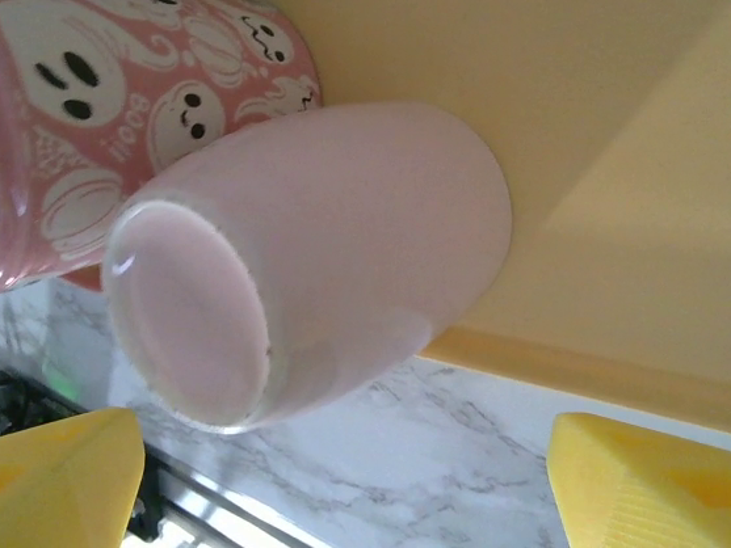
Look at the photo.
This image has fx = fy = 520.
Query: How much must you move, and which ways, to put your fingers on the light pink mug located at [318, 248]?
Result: Looks like 0.5 cm left, 2.8 cm up and 2.0 cm forward.
